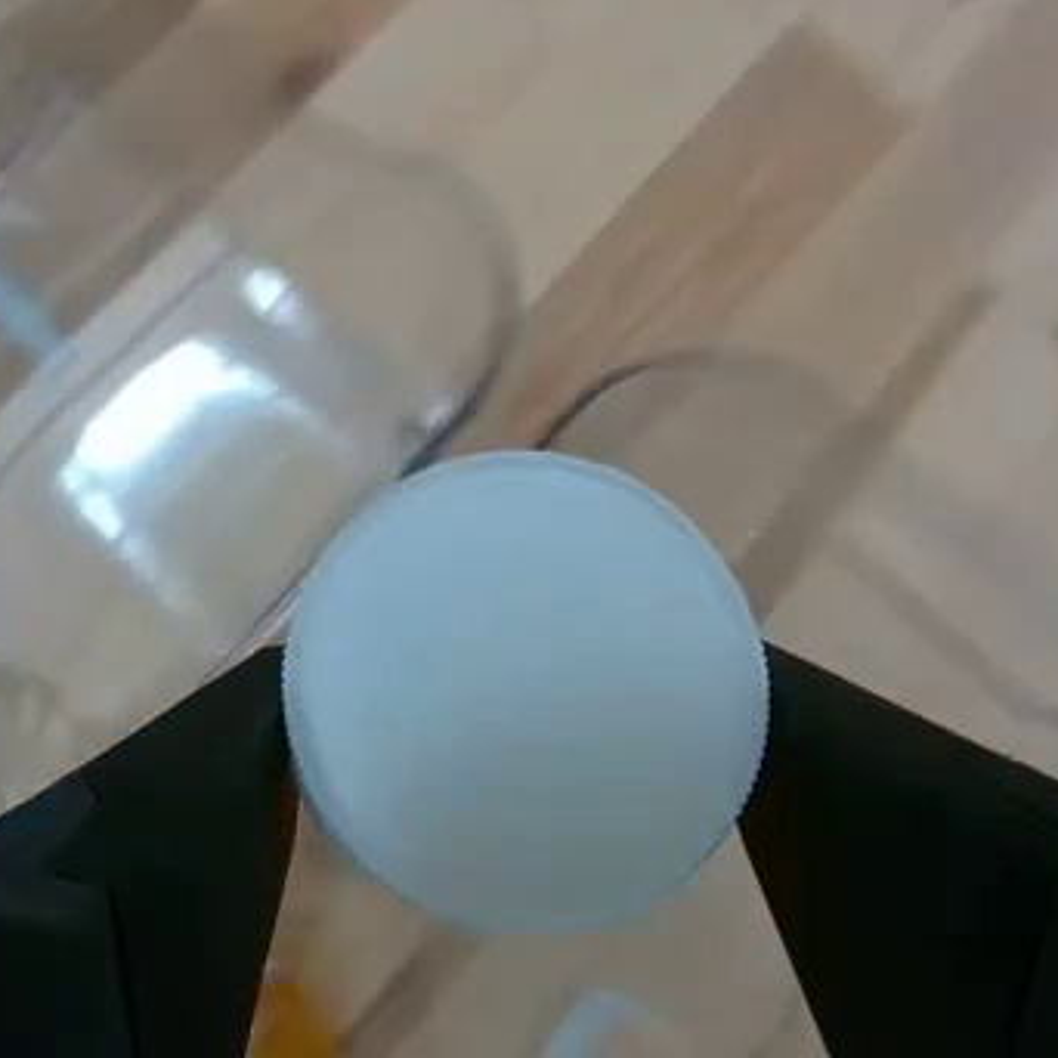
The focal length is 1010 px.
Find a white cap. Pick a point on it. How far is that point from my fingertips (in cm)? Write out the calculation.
Where the fingertips would meet: at (504, 686), depth ≈ 11.0 cm
White cap: at (530, 657), depth ≈ 8.7 cm
Ahead = object depth - fingertip depth = 8.7 - 11.0 = -2.3 cm
Right of the fingertips ≈ 0.0 cm
Down from the fingertips ≈ -0.6 cm
Total distance = √(ahead² + right² + down²) = √((-2.3)² + 0.0² + (-0.6)²) = 2.4 cm
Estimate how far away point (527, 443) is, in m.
0.28
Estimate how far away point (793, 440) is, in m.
0.28
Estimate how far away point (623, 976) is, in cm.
26.2
